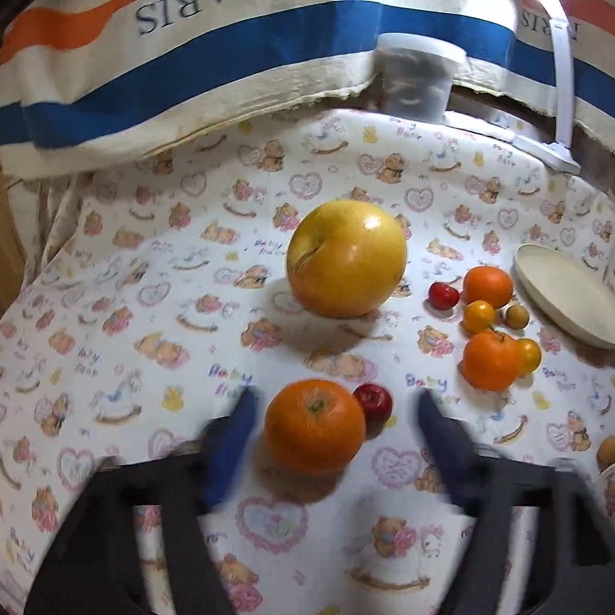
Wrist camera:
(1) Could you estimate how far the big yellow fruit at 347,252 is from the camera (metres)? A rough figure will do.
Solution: 0.17 metres.
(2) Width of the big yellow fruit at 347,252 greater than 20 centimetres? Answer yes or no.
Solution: No.
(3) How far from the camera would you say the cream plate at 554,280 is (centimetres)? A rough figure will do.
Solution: 31 centimetres.
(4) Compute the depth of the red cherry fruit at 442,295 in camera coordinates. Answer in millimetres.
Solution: 235 millimetres.
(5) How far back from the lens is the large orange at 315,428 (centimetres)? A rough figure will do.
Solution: 12 centimetres.
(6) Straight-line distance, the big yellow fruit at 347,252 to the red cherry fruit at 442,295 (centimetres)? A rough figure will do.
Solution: 11 centimetres.
